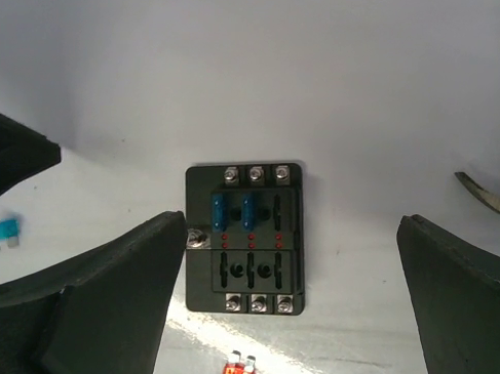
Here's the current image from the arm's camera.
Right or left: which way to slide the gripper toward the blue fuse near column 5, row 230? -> In the photo, the blue fuse near column 5, row 230 is found to the left of the gripper.
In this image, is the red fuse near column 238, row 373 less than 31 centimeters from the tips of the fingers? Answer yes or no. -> yes
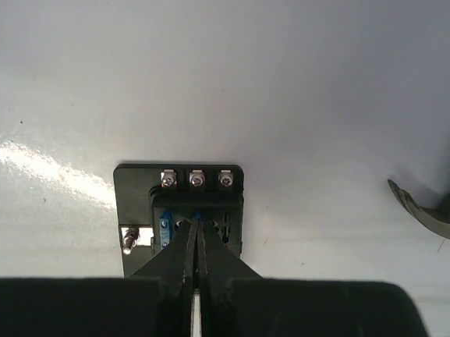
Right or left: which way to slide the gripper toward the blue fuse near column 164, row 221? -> In the photo, the blue fuse near column 164, row 221 is found to the left of the gripper.
